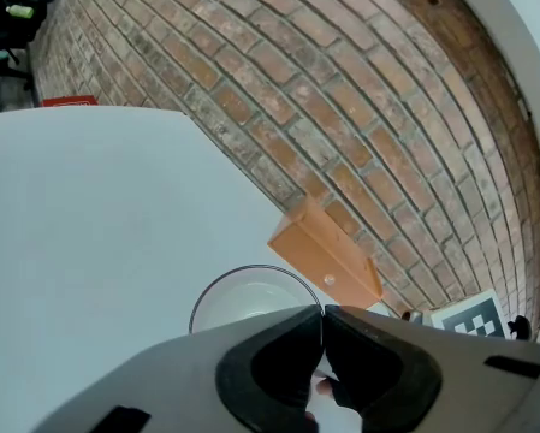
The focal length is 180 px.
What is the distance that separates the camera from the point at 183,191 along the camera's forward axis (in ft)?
0.836

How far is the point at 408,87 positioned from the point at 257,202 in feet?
1.299

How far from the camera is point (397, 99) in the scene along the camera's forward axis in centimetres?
26.8

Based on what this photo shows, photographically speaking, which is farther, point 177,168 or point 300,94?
point 300,94

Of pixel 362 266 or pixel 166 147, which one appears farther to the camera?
pixel 362 266

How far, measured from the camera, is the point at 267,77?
32.9cm

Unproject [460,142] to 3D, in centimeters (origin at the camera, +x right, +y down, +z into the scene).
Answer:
(40.7, -17.4, 24.6)

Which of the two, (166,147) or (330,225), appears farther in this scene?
(330,225)

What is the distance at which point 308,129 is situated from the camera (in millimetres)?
344

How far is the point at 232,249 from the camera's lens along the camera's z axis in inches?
9.77

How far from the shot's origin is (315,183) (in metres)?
0.380

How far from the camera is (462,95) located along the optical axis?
0.208 meters

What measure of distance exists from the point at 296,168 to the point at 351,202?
0.144 metres

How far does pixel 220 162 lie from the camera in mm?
377

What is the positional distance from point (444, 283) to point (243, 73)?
777 mm

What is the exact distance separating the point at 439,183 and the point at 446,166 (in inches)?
1.70

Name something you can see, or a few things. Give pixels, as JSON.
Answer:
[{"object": "cup", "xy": [247, 302]}]

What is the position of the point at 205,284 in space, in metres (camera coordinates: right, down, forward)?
(-0.070, 0.070, 0.188)
